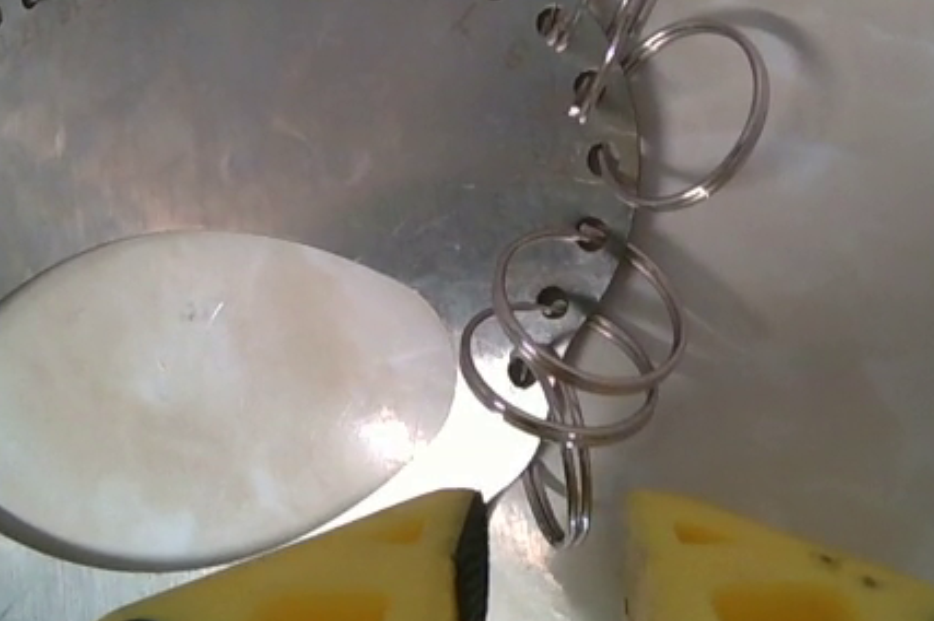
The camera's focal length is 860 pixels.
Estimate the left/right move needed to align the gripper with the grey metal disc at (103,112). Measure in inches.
2.9 in left
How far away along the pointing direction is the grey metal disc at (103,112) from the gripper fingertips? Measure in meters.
0.067 m
